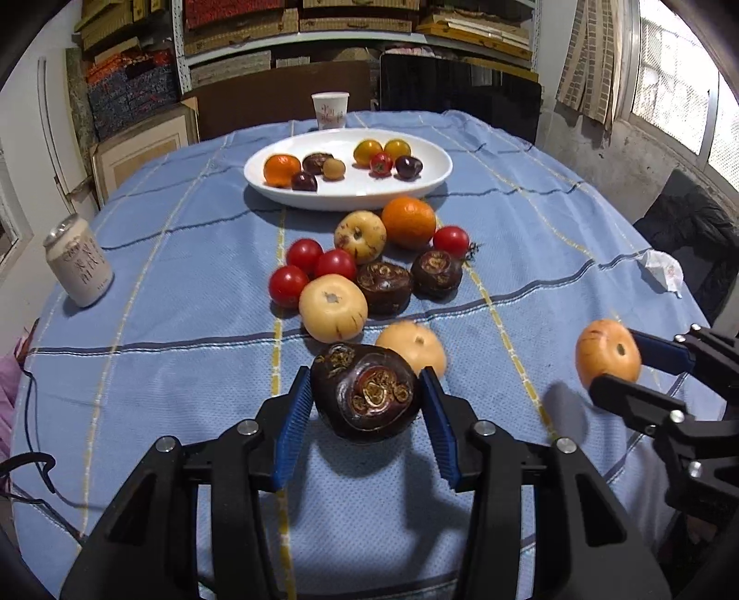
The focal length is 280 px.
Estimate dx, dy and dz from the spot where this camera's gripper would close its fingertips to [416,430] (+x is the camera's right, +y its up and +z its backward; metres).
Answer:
(0.029, -0.035, -0.014)

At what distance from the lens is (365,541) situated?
10.3 cm

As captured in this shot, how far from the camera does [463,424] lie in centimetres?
8.1

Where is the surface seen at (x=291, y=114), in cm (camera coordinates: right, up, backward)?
(-34.4, 88.5, -107.9)

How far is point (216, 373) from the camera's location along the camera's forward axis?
16.5 centimetres

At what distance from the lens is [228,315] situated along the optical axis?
19.7 cm

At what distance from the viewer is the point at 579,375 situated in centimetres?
11.3

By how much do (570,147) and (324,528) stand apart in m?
1.912

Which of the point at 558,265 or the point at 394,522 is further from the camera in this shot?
the point at 558,265

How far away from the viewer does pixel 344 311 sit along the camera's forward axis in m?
0.163

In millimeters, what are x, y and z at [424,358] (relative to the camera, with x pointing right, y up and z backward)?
(31, -28, -142)

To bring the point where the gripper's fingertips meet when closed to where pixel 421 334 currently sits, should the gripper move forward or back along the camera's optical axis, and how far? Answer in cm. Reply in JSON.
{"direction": "forward", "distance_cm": 2.0}

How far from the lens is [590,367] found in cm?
10.3

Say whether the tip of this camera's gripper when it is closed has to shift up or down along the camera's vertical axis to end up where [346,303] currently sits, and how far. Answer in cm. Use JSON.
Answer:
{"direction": "up", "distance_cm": 3.5}

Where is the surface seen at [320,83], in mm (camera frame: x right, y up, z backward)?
(-206, 1018, -1008)

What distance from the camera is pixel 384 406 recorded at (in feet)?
0.333

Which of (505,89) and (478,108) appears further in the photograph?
(478,108)

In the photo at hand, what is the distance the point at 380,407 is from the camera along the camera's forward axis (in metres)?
0.101

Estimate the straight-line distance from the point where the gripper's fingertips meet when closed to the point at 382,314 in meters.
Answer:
0.073

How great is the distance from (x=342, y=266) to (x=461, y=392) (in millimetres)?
114

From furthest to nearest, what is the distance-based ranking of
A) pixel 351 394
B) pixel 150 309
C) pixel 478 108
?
pixel 478 108 → pixel 150 309 → pixel 351 394

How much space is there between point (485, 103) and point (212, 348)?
1.756m

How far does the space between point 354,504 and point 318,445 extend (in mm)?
38

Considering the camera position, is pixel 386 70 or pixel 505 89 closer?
pixel 386 70

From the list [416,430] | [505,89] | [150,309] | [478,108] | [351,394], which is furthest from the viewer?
[478,108]

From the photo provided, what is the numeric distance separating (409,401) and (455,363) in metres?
0.076

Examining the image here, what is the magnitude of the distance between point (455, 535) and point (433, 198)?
1.052 ft
